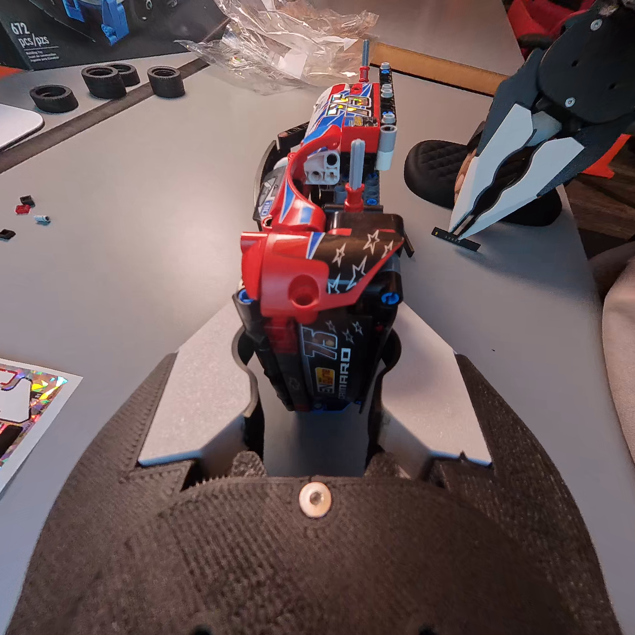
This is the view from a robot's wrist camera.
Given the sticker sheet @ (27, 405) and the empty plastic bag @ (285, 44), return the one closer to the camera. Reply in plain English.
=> When the sticker sheet @ (27, 405) and the empty plastic bag @ (285, 44) are compared by distance to the camera, the closer is the sticker sheet.
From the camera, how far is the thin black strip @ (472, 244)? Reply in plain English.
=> Measured from the camera, the thin black strip @ (472, 244) is 26.9 cm away.
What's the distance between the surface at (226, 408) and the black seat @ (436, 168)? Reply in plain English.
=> The straight-line distance between the surface at (226, 408) and the black seat @ (436, 168) is 35.7 cm.
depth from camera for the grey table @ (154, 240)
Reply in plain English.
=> Judging by eye, the grey table @ (154, 240) is 23.3 cm from the camera.
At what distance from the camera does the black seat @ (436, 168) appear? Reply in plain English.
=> Looking through the camera, the black seat @ (436, 168) is about 31.6 cm away.
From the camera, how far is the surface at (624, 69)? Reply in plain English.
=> From the viewpoint of this photo, the surface at (624, 69) is 18.3 cm away.
